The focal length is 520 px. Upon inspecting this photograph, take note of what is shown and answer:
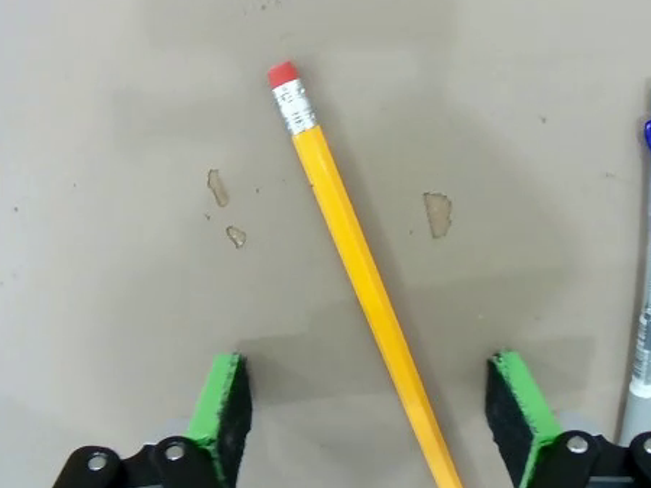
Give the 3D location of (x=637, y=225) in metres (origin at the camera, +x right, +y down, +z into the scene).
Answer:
(0.086, -0.005, 0.127)

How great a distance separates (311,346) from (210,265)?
37 mm

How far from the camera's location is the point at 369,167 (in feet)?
0.432

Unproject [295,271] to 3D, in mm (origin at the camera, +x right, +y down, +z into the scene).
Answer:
(-8, 8, 144)

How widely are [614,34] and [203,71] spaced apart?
0.107 m

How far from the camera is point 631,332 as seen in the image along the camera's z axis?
0.451 ft

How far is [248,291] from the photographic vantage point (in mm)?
148

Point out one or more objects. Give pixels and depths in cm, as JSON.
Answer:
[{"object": "pencil", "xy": [352, 254], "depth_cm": 13.7}]

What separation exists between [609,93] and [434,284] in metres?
0.070

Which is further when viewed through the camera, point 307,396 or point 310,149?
point 307,396

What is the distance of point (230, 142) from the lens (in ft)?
0.440

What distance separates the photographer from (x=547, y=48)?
116 mm

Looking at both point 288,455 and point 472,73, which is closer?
point 472,73

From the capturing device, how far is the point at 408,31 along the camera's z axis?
0.119 meters

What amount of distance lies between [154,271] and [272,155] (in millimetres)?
51

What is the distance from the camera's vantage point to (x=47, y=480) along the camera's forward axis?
0.192m

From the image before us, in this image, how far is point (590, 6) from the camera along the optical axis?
11.0 centimetres
